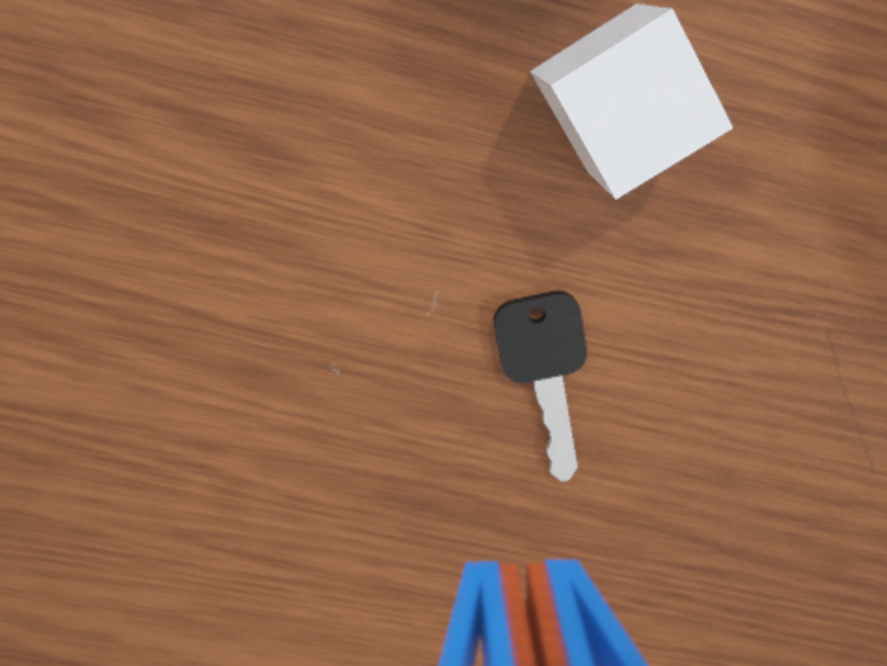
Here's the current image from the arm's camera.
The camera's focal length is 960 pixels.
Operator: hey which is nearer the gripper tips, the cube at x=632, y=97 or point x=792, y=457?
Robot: the cube at x=632, y=97
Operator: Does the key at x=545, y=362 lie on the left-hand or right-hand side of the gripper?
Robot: right
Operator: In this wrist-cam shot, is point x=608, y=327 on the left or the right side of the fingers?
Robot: right
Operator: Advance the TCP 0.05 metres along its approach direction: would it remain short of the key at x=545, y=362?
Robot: yes
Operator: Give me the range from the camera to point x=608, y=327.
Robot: 0.228 metres
